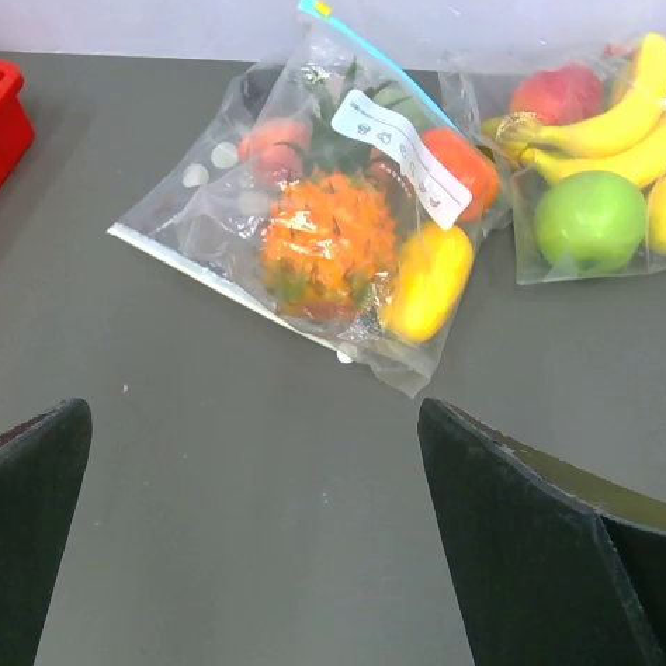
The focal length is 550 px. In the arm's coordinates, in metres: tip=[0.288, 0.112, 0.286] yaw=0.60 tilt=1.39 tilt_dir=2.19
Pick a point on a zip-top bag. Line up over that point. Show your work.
Zip-top bag: pixel (380, 224)
Going straight down, the gripper lands at: (290, 552)
Gap right in the picture ≈ 0.069 m
Gap up in the picture ≈ 0.193 m
Picture right, in the arm's axes = (cos(yaw), sin(yaw)) = (cos(0.60), sin(0.60)) = (0.825, 0.565)
Picture up, in the arm's axes = (-sin(yaw), cos(yaw)) = (-0.565, 0.825)
Move = gap right × picture right + gap up × picture up = 0.069 × (0.825, 0.565) + 0.193 × (-0.565, 0.825) = (-0.052, 0.198) m
Goal = tip + move = (0.288, 0.112) + (-0.052, 0.198) = (0.236, 0.310) m
Length of the move = √((-0.052)² + 0.198²) = 0.205 m
Already lined up (within 0.02 m)? 0.205 ≥ 0.02, so no
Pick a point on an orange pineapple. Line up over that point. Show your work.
Orange pineapple: pixel (330, 245)
Going straight down, the gripper lands at: (290, 552)
Gap right in the picture ≈ 0.035 m
Gap up in the picture ≈ 0.171 m
Picture right, in the arm's axes = (cos(yaw), sin(yaw)) = (cos(0.60), sin(0.60)) = (0.825, 0.565)
Picture up, in the arm's axes = (-sin(yaw), cos(yaw)) = (-0.565, 0.825)
Move = gap right × picture right + gap up × picture up = 0.035 × (0.825, 0.565) + 0.171 × (-0.565, 0.825) = (-0.068, 0.161) m
Goal = tip + move = (0.288, 0.112) + (-0.068, 0.161) = (0.220, 0.273) m
Length of the move = √((-0.068)² + 0.161²) = 0.175 m
Already lined up (within 0.02 m)? 0.175 ≥ 0.02, so no
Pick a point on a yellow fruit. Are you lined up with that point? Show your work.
Yellow fruit: pixel (432, 283)
Going straight down, the gripper lands at: (290, 552)
Gap right in the picture ≈ 0.109 m
Gap up in the picture ≈ 0.172 m
Picture right, in the arm's axes = (cos(yaw), sin(yaw)) = (cos(0.60), sin(0.60)) = (0.825, 0.565)
Picture up, in the arm's axes = (-sin(yaw), cos(yaw)) = (-0.565, 0.825)
Move = gap right × picture right + gap up × picture up = 0.109 × (0.825, 0.565) + 0.172 × (-0.565, 0.825) = (-0.007, 0.203) m
Goal = tip + move = (0.288, 0.112) + (-0.007, 0.203) = (0.281, 0.315) m
Length of the move = √((-0.007)² + 0.203²) = 0.203 m
Lined up (within 0.02 m)? 0.203 ≥ 0.02, so no
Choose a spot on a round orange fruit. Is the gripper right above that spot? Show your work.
Round orange fruit: pixel (460, 166)
Going straight down, the gripper lands at: (290, 552)
Gap right in the picture ≈ 0.138 m
Gap up in the picture ≈ 0.258 m
Picture right, in the arm's axes = (cos(yaw), sin(yaw)) = (cos(0.60), sin(0.60)) = (0.825, 0.565)
Picture up, in the arm's axes = (-sin(yaw), cos(yaw)) = (-0.565, 0.825)
Move = gap right × picture right + gap up × picture up = 0.138 × (0.825, 0.565) + 0.258 × (-0.565, 0.825) = (-0.032, 0.291) m
Goal = tip + move = (0.288, 0.112) + (-0.032, 0.291) = (0.256, 0.403) m
Length of the move = √((-0.032)² + 0.291²) = 0.293 m
Lined up (within 0.02 m)? 0.293 ≥ 0.02, so no
